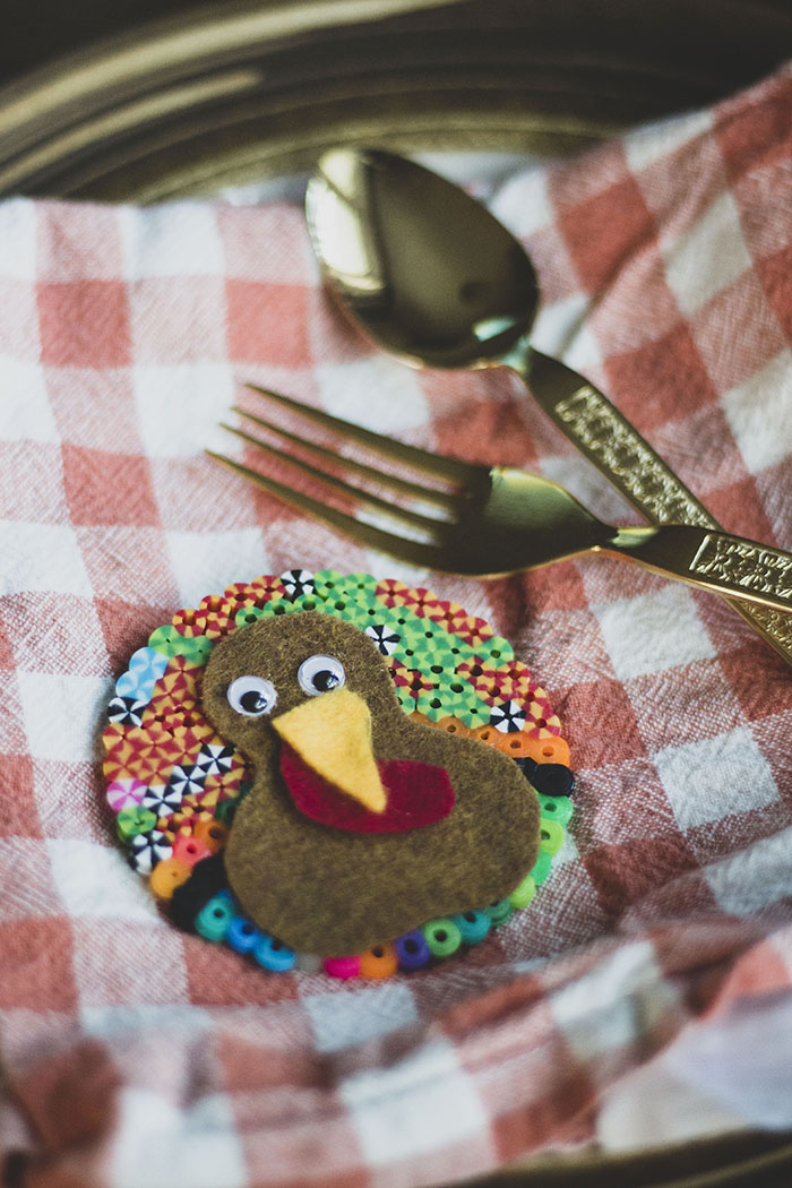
The felt turkey craft — how wide is it in reality?
Options: 2.4 centimetres | 4.1 centimetres | 7.1 centimetres
Answer: 7.1 centimetres
What is the longest dimension of the spoon bowl?
Options: 3.3 centimetres | 8.7 centimetres | 2.0 centimetres | 5.3 centimetres
Answer: 5.3 centimetres
Calculate the distance from the felt turkey craft at column 336, row 774 to the spoon bowl at column 419, row 260.
Options: 12.1 centimetres | 17.6 centimetres
Answer: 12.1 centimetres
Can I get the width of the spoon bowl?
Options: 3.3 centimetres | 1.8 centimetres
Answer: 3.3 centimetres
